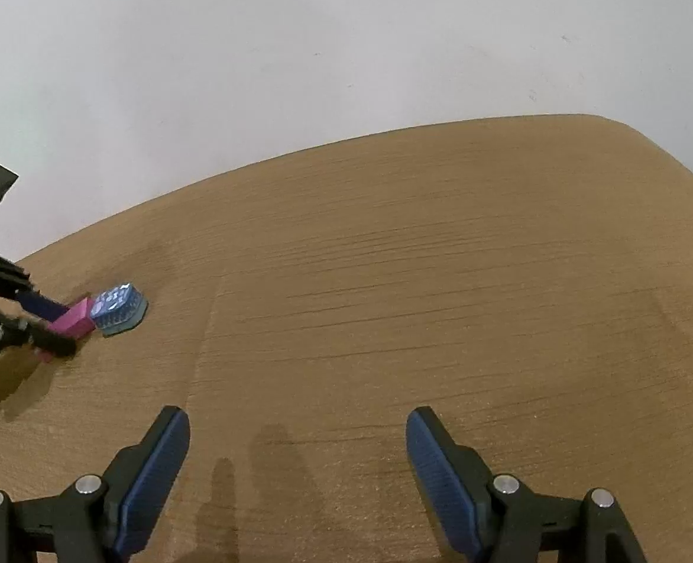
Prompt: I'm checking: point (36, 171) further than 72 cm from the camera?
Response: nope

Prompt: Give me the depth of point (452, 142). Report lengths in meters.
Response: roughly 0.315 m

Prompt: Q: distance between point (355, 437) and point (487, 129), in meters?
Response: roughly 0.322 m

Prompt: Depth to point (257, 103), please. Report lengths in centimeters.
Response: roughly 38.4 cm

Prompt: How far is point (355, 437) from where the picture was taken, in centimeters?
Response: roughly 12.8 cm

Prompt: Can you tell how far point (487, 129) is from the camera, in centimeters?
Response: roughly 32.6 cm

